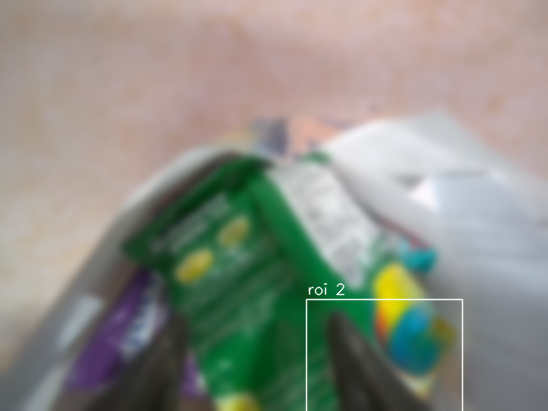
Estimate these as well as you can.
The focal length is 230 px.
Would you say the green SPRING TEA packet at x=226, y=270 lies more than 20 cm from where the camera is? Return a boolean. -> False
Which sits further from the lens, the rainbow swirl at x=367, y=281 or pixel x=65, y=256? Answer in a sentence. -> Of pixel x=65, y=256 and the rainbow swirl at x=367, y=281, the one sitting further away is pixel x=65, y=256.
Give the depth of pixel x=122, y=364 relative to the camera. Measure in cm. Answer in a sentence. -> The photo places pixel x=122, y=364 at a depth of 10.5 cm.
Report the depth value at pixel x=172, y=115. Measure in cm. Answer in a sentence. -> In camera coordinates, pixel x=172, y=115 has a depth of 30.2 cm.
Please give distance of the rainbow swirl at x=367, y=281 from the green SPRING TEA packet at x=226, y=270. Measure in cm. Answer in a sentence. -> The green SPRING TEA packet at x=226, y=270 lies at a distance from the rainbow swirl at x=367, y=281 of about 7.2 cm.
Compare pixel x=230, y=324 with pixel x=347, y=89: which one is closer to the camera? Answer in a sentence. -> Of pixel x=230, y=324 and pixel x=347, y=89, the camera is closer to pixel x=230, y=324.
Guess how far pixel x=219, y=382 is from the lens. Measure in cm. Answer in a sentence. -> The distance from the camera to pixel x=219, y=382 is 10.7 cm.
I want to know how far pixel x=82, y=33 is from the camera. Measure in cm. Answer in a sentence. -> Pixel x=82, y=33 lies at roughly 27.3 cm from the camera.
